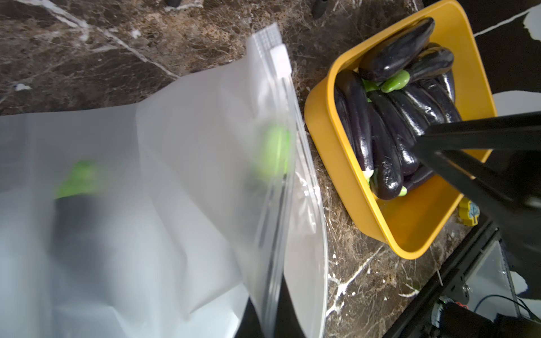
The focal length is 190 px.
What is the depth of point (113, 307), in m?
0.157
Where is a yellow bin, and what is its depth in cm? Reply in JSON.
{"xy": [404, 222], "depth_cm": 26.9}
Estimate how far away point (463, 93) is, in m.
0.353
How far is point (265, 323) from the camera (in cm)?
6.1
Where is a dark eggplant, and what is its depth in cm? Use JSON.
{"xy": [403, 136], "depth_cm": 27.2}
